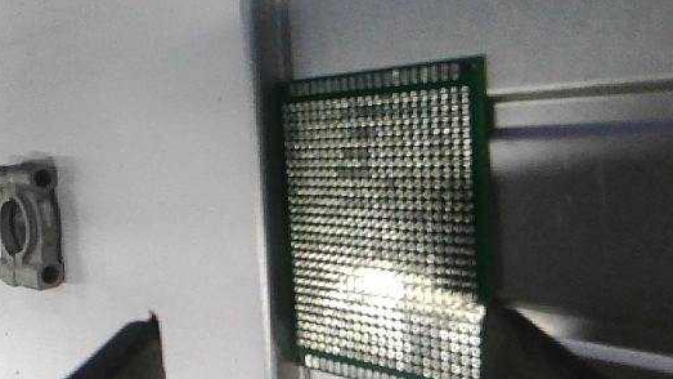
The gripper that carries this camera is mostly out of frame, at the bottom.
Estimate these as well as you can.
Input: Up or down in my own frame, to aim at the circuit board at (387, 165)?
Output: up
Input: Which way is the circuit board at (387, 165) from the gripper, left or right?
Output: right
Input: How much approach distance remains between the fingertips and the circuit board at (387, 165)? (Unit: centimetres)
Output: about 4.7 cm
